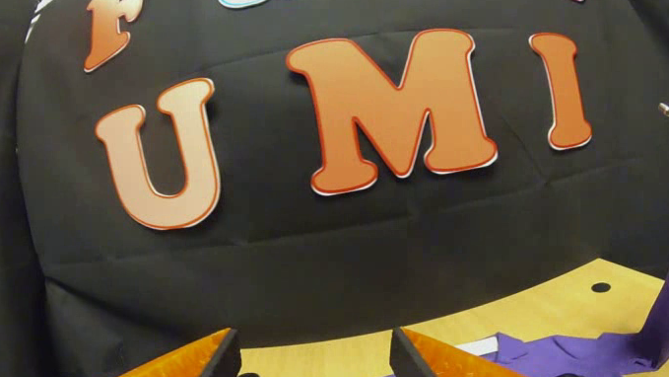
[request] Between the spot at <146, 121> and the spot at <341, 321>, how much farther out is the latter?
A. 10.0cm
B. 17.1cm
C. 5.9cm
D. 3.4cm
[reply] A.
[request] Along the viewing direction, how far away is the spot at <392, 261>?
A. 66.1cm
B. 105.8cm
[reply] A.
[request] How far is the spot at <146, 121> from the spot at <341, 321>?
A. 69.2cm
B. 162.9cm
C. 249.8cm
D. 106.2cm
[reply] A.
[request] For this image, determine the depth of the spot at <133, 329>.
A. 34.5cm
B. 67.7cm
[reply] B.
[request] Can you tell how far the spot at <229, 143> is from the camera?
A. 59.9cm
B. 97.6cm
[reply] A.
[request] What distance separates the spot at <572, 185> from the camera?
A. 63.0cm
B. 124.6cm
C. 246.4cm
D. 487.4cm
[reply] A.
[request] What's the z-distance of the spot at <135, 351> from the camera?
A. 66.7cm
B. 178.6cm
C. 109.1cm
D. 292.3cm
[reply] A.
